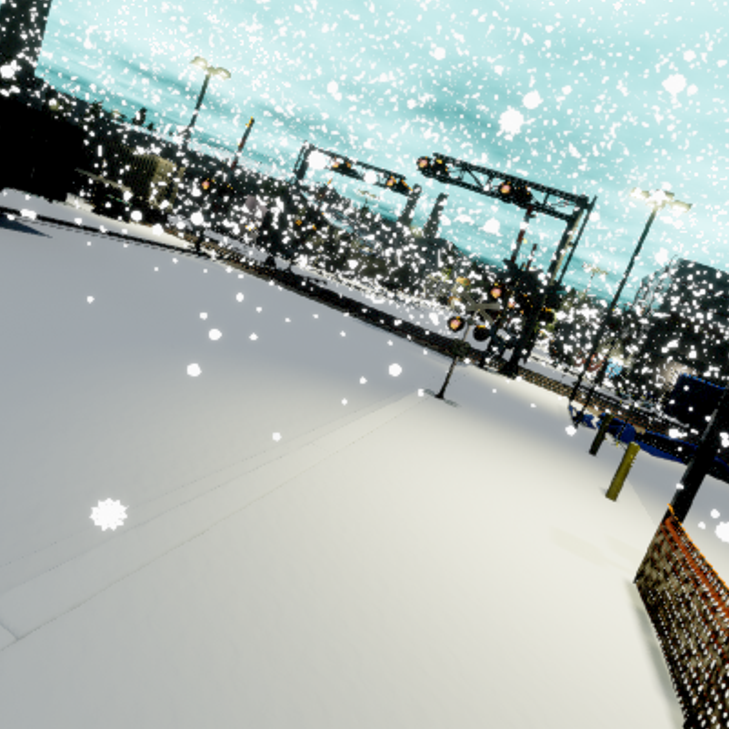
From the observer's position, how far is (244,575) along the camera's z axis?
4.53m

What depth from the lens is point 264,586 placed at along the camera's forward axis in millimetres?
4492

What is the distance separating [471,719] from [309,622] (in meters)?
1.23

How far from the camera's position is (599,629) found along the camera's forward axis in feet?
20.0

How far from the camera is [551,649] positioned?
5331 millimetres

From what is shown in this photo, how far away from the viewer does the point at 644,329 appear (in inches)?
2702

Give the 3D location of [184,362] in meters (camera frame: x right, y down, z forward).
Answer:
(-3.29, -0.05, 10.42)

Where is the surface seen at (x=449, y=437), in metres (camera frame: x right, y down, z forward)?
(1.64, 1.39, 11.61)

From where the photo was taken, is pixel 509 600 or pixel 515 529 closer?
pixel 509 600

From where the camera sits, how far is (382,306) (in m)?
48.9

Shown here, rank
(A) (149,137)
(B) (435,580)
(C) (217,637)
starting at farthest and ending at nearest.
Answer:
(A) (149,137)
(B) (435,580)
(C) (217,637)

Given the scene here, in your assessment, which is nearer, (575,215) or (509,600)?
(509,600)

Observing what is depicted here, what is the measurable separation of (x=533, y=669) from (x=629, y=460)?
761 centimetres

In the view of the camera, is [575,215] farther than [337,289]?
No

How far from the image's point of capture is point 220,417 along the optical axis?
846 centimetres

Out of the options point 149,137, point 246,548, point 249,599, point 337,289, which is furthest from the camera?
point 149,137

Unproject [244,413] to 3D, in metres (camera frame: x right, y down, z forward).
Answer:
(-1.89, 0.74, 9.04)

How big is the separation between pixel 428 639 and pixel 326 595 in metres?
0.86

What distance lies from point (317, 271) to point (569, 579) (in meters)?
57.4

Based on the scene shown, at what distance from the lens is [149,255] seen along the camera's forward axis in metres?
23.3

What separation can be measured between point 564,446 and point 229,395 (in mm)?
9619

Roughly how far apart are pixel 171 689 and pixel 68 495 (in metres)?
2.46

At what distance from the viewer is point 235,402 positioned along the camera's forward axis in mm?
9359
